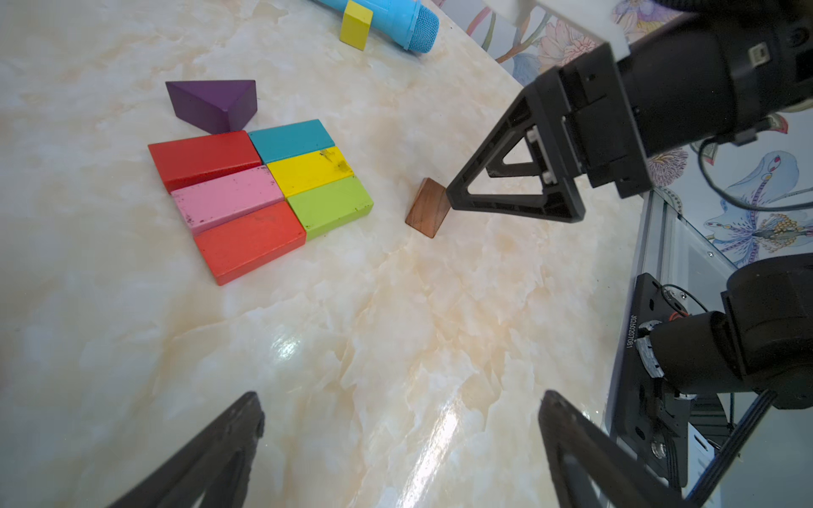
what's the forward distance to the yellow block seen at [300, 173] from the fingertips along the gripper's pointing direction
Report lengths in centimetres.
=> 15.5cm.
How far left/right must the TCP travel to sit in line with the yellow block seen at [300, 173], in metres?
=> 0.077m left.
